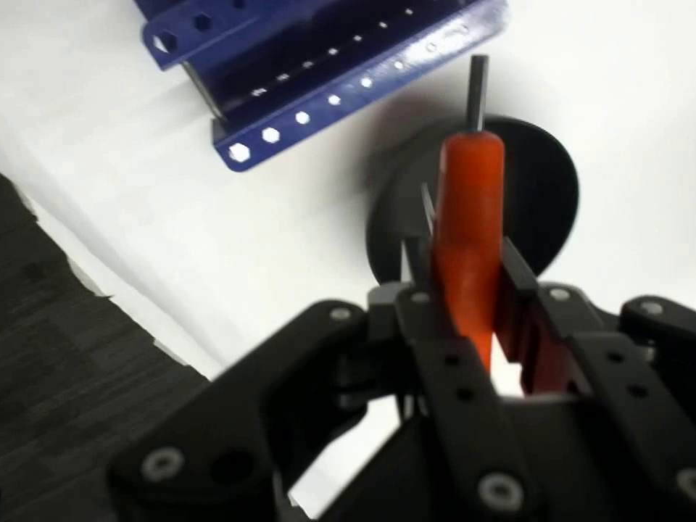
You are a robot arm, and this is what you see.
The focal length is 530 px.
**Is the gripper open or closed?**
Closed around an object

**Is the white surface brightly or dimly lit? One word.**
Brightly

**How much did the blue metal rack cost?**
I can't tell its price from the photo.

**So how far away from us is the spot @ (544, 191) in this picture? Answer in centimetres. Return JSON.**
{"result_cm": 36}

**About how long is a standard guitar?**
About 1 metre

